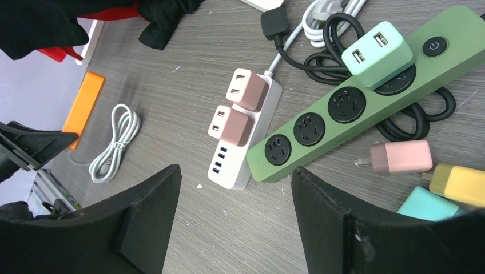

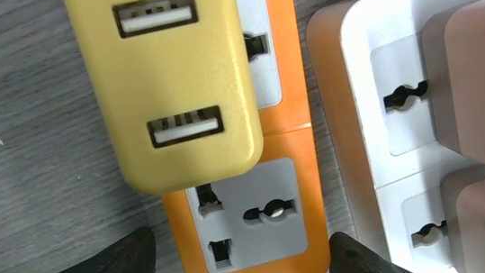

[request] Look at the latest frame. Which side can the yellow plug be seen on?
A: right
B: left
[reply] B
